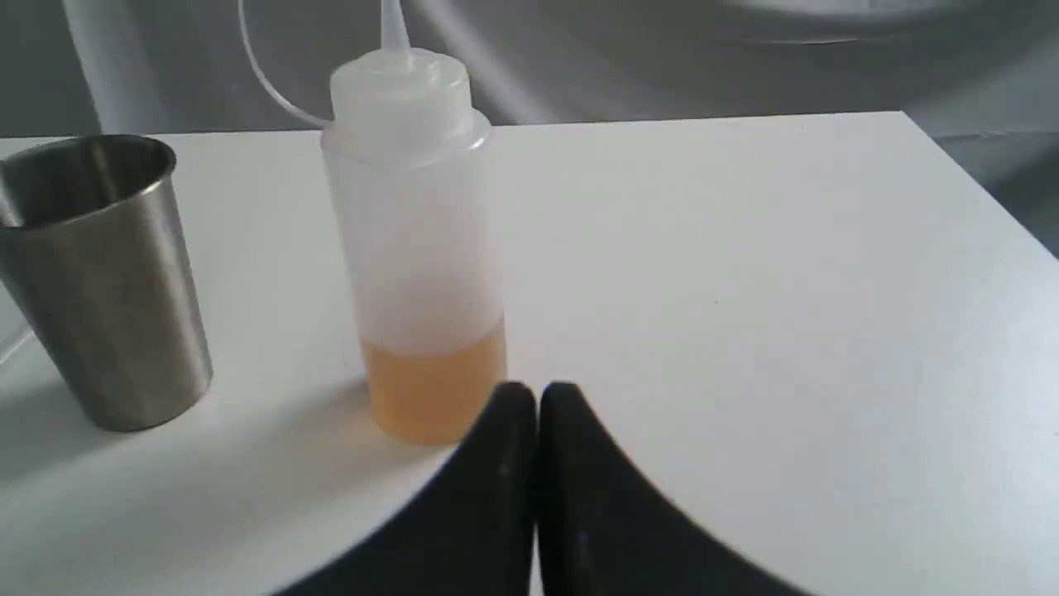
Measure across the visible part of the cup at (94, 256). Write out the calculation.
Physical size ≈ 14.0 cm
Endpoints: (74, 138), (125, 431)
Size in pixels = √((125 − 74)² + (431 − 138)²) = 297 px
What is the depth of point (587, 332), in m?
0.427
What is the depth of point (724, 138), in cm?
68.3
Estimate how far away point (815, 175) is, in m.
0.622
